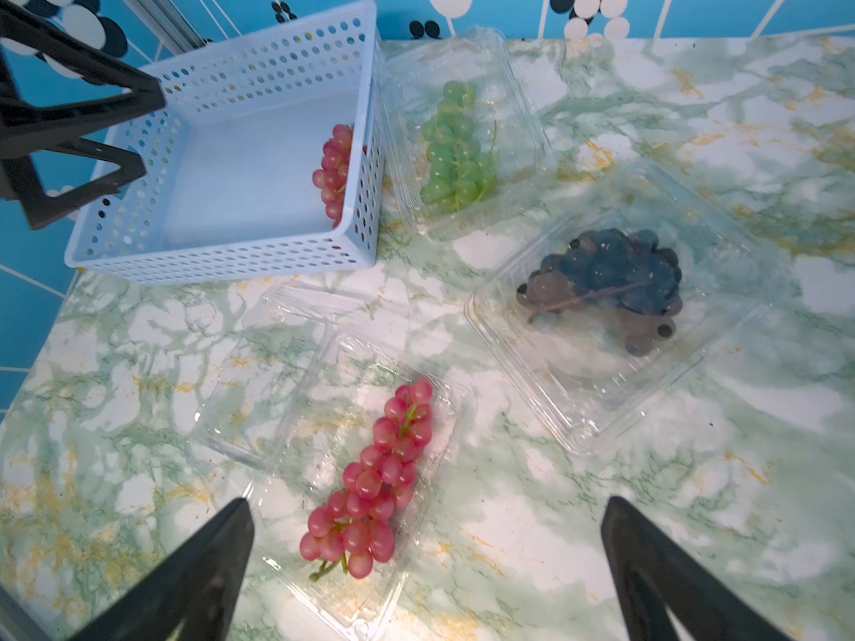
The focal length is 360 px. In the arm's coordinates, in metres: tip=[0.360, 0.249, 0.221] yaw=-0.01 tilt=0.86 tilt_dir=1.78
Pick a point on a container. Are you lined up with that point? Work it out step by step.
Container: pixel (452, 87)
Where the gripper would land if lowered straight down: (483, 481)
Gap right in the image ≈ -0.006 m
Gap up in the image ≈ 0.350 m
Image right, in the arm's axes = (cos(yaw), sin(yaw)) = (cos(-0.01), sin(-0.01)) = (1.000, -0.010)
Image up, in the arm's axes = (-sin(yaw), cos(yaw)) = (0.010, 1.000)
Move = gap right × image right + gap up × image up = -0.006 × (1.000, -0.010) + 0.350 × (0.010, 1.000) = (-0.003, 0.350) m
Goal = tip + move = (0.360, 0.249) + (-0.003, 0.350) = (0.357, 0.599) m
Length of the move = √((-0.003)² + 0.350²) = 0.350 m
Lined up (within 0.02 m)? 0.350 ≥ 0.02, so no
